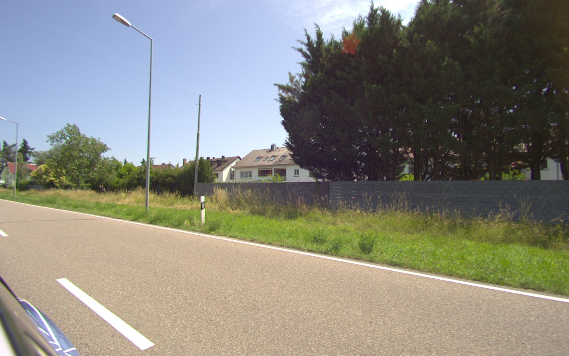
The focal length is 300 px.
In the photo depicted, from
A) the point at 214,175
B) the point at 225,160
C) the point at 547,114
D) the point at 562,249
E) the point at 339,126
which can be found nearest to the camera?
the point at 562,249

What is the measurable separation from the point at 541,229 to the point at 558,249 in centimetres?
67

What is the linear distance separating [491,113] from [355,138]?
561 cm

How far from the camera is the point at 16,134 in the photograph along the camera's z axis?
33.1 meters

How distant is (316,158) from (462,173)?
27.3ft

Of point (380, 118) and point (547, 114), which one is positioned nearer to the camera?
point (547, 114)

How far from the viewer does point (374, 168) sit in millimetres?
21185

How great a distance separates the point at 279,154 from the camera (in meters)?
63.5

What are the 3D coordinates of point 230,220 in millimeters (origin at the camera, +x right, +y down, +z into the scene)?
(-1997, 1700, 11904)

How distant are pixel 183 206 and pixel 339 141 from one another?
9807 mm

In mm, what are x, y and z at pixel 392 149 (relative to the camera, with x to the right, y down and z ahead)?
(5339, -1291, 14048)

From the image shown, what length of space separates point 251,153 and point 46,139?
131ft

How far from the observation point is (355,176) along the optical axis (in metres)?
21.7

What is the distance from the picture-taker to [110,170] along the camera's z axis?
1796 inches

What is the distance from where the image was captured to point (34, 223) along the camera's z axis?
38.5ft

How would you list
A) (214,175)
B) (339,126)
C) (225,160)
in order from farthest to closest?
1. (225,160)
2. (214,175)
3. (339,126)

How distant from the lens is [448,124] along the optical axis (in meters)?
12.0

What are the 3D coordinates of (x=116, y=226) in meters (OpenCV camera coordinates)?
(-6.06, 1.77, 10.91)

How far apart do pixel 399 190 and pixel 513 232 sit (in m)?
8.78

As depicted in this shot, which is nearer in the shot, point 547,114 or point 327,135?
point 547,114

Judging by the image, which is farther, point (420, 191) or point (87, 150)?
point (87, 150)

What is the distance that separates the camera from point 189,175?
2922cm

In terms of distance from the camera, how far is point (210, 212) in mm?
14929
